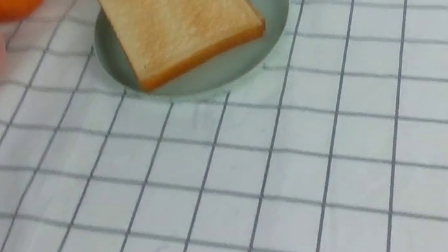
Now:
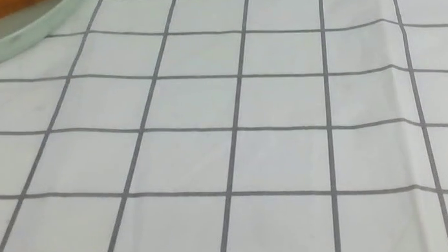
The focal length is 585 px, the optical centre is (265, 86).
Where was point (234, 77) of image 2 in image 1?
[392, 118]
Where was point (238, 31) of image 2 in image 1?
[395, 76]
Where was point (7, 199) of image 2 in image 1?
[252, 198]
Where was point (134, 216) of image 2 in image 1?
[331, 220]
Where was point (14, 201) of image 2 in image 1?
[256, 200]
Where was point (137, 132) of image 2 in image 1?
[327, 157]
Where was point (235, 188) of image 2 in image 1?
[394, 209]
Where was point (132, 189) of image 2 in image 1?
[327, 201]
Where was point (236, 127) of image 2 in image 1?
[394, 161]
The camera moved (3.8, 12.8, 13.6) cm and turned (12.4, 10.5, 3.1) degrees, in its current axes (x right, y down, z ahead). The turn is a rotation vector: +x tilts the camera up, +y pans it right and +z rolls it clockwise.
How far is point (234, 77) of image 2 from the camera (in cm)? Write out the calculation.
In image 1: (392, 118)
Lens distortion: small
Without the rotation = (392, 118) rotated by (-12.4, -10.5, -3.1) degrees = (290, 242)
Disparity in y = 242 − 77 = 165 px
Pixels from centre = 242 − 86 = 156 px
Depth = (focal length × move down − pixels from centre × move ahead) / disparity = (585 × 12.8 − 156 × 13.6) / 165 = (7488 − 2121.6) / 165 = 5366.4 / 165 = 32.5 cm
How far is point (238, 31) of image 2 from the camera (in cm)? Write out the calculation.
In image 1: (395, 76)
Lens distortion: small
Without the rotation = (395, 76) rotated by (-12.4, -10.5, -3.1) degrees = (289, 199)
Disparity in y = 199 − 31 = 168 px
Pixels from centre = 199 − 86 = 113 px
Depth = (focal length × move down − pixels from centre × move ahead) / disparity = (585 × 12.8 − 113 × 13.6) / 168 = (7488 − 1536.8) / 168 = 5951.2 / 168 = 35.4 cm
